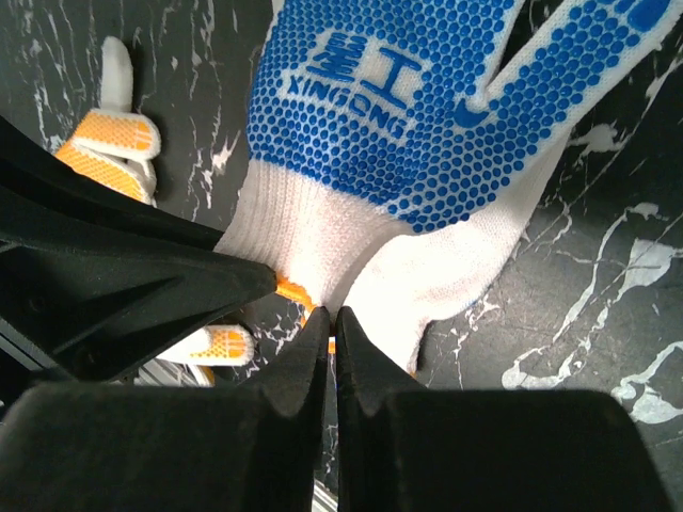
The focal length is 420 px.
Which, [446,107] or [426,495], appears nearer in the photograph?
[426,495]

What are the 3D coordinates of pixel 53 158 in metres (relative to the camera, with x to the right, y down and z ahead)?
(-0.102, -0.036, 0.146)

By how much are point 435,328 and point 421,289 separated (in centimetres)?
2.7

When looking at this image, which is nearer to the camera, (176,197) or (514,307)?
(514,307)

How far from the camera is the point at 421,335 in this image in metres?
0.214

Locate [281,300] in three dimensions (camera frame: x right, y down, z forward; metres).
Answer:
(-0.040, 0.026, 0.273)

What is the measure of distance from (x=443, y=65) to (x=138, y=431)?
151 mm

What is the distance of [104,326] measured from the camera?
0.508 ft

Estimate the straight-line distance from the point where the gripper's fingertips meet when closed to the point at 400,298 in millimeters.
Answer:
66

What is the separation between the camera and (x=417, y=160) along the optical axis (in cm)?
14.3

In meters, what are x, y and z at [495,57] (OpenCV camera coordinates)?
(0.052, -0.069, 0.141)

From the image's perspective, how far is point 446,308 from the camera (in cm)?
19.9

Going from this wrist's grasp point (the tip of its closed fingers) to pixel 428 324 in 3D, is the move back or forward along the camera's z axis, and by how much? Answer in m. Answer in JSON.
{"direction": "forward", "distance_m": 0.065}

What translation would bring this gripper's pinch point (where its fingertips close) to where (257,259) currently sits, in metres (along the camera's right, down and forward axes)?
(-0.031, -0.020, 0.017)

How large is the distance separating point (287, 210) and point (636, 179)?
0.410 feet

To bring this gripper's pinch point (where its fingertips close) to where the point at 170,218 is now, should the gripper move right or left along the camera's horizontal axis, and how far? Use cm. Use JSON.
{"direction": "left", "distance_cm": 6.3}

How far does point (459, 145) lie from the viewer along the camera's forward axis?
14.1cm

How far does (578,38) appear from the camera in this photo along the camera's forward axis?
0.133 meters

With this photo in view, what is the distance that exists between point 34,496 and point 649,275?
0.183m

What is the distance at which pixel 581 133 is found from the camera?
0.492 feet

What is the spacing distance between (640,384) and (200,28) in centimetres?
28.0

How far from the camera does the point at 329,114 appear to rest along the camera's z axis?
150 millimetres

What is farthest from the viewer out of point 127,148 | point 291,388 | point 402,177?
point 127,148

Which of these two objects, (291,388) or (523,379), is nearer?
(291,388)

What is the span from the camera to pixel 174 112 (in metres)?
0.272

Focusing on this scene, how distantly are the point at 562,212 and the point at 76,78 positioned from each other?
1.178 ft

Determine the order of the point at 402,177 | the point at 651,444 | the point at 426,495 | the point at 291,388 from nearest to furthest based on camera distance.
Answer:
1. the point at 426,495
2. the point at 291,388
3. the point at 402,177
4. the point at 651,444
